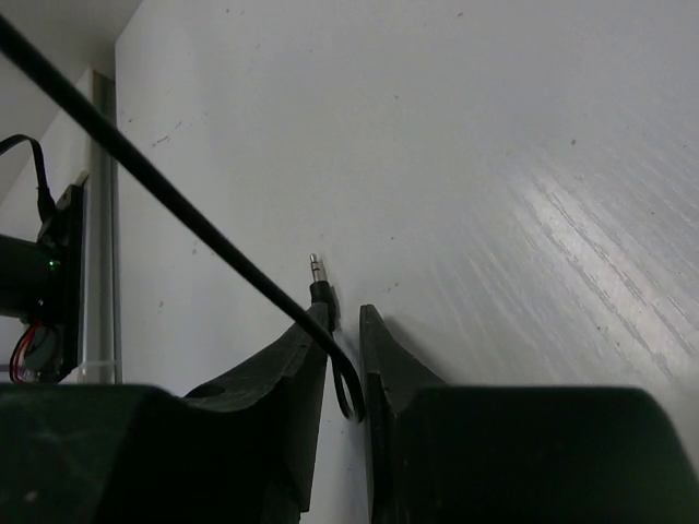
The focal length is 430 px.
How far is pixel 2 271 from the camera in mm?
310

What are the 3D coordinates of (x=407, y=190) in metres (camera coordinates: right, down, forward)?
(0.018, -0.025, 0.159)

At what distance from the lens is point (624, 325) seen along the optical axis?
0.104m

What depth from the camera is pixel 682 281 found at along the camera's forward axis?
99mm

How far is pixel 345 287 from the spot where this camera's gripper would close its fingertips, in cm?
1.7

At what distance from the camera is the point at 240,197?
9.05 inches

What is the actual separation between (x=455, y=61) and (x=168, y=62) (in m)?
0.297

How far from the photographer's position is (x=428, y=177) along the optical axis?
155mm

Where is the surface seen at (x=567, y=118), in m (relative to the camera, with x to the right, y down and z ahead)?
(0.063, -0.043, 0.129)

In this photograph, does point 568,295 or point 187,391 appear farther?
point 187,391

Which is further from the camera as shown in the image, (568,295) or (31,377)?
(31,377)

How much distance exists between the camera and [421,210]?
0.153m

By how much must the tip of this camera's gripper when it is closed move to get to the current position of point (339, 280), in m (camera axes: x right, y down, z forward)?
(-0.002, -0.011, 0.019)

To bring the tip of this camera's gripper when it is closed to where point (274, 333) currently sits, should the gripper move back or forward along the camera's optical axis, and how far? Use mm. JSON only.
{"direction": "forward", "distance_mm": 33}

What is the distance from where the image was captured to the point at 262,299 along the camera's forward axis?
0.193 meters

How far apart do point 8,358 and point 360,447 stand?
42.3 cm

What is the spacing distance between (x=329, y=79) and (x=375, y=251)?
102mm

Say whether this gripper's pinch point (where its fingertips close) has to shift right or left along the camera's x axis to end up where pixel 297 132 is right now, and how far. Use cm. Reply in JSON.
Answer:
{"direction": "left", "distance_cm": 2.5}

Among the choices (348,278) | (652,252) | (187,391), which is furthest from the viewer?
(187,391)

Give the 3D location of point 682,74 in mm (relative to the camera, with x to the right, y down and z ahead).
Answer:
(86, -49, 112)

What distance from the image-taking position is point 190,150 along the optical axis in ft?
0.938

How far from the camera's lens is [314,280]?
0.175 m

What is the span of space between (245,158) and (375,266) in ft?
0.396

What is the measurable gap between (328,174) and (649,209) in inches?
4.83

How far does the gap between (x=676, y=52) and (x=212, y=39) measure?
302 millimetres

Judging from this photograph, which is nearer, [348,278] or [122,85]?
[348,278]

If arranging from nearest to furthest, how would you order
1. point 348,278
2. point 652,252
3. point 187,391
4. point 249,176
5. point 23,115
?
point 652,252, point 348,278, point 187,391, point 249,176, point 23,115
